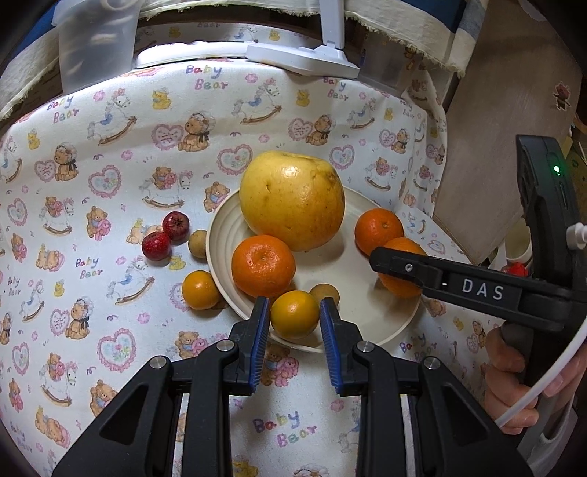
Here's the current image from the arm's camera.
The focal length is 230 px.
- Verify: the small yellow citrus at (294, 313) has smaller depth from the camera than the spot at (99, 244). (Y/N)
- Y
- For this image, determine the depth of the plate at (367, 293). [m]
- 0.190 metres
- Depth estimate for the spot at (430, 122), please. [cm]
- 28.1 centimetres
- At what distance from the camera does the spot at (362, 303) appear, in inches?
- 7.2 inches
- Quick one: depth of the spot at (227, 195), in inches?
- 8.8 inches
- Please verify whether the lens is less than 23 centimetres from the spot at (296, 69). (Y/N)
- Y
